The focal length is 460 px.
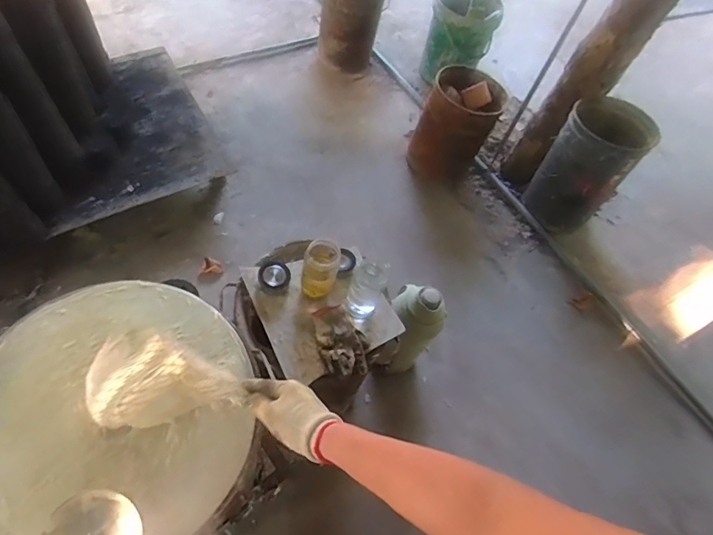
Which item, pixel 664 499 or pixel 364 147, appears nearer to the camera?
pixel 664 499

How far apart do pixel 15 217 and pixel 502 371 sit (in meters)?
1.69

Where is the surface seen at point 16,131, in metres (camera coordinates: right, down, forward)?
(-0.982, -0.393, 1.266)

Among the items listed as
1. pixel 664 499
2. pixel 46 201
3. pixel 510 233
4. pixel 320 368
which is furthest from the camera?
pixel 510 233

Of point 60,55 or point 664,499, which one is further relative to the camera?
point 664,499

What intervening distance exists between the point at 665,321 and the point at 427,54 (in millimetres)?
1696

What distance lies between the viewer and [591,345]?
1.80 metres

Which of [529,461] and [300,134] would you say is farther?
[300,134]

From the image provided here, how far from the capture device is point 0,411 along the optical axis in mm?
585

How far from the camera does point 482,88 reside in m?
1.98

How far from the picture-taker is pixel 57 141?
57.74 inches

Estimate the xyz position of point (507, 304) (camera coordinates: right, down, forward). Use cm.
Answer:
(55.8, 13.9, 179.1)

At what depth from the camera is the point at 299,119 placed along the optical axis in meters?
2.14

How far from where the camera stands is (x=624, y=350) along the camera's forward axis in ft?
6.00

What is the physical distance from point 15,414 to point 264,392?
33.6 centimetres

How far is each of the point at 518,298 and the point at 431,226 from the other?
485mm

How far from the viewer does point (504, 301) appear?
1.80 metres

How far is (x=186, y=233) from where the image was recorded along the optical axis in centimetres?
186.1

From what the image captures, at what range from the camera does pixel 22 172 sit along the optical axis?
1322 mm

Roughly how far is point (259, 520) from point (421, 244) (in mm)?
1194

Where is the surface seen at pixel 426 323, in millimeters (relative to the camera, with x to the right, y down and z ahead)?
(191, 154, 1304)

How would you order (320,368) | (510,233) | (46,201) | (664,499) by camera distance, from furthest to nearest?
1. (510,233)
2. (664,499)
3. (46,201)
4. (320,368)

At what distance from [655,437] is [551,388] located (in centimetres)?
37.9
